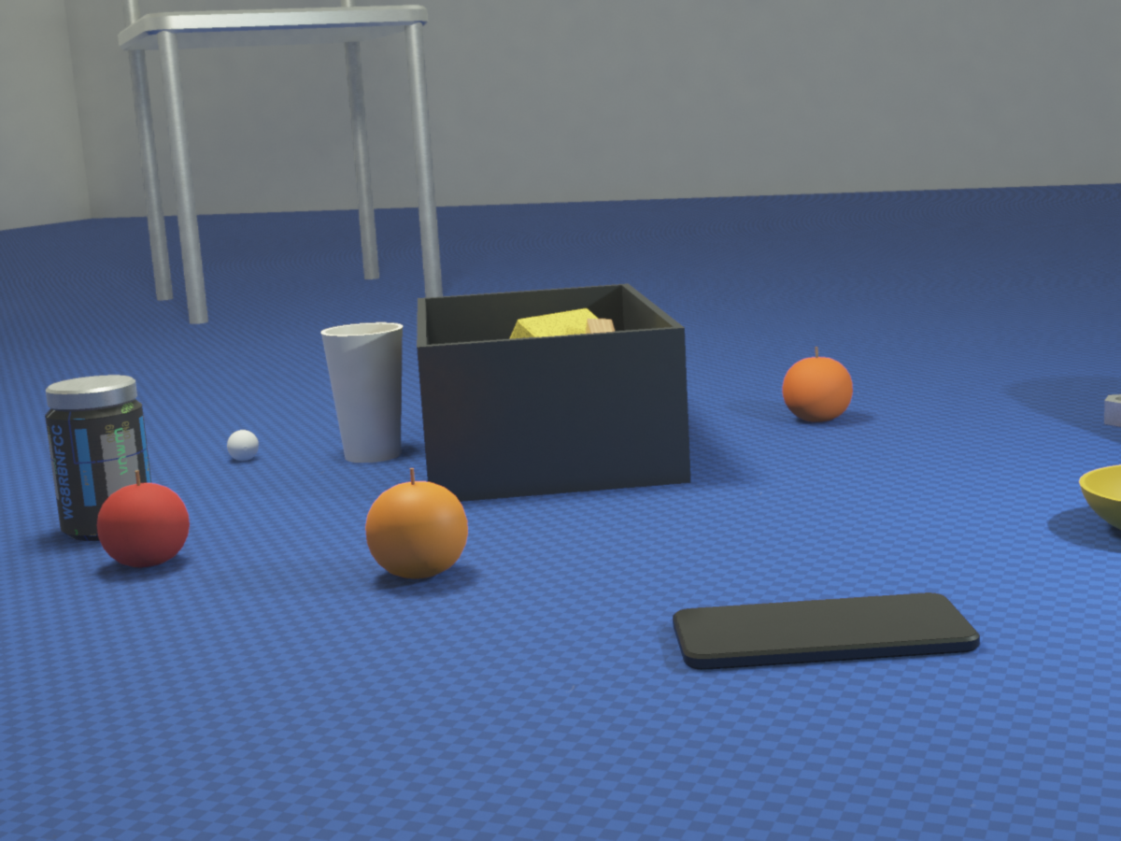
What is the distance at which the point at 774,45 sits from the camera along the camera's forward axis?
4.290m

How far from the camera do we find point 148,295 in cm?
262.8

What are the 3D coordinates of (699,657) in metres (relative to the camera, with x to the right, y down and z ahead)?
(0.071, 0.121, 0.732)

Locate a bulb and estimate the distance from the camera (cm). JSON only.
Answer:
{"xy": [243, 445], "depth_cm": 124.7}

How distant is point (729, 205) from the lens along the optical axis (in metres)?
4.070

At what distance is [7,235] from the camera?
15.333ft

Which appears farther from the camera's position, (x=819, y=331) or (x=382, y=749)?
(x=819, y=331)

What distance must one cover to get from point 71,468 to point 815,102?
11.743 feet

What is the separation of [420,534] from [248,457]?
422mm

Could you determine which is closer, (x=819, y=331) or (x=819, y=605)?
(x=819, y=605)

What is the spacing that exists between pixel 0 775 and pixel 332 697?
0.520 ft

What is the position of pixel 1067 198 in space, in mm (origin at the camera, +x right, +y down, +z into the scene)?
(1266, -554, 3589)

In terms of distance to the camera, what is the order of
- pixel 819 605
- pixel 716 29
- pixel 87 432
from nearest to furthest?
pixel 819 605 < pixel 87 432 < pixel 716 29

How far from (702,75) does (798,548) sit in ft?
12.009

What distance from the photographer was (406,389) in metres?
1.556

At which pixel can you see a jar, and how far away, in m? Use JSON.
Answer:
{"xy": [93, 447], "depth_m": 1.018}

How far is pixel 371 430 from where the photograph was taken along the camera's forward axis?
122.0cm

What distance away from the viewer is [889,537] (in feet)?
3.065

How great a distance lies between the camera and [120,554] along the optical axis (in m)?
0.946
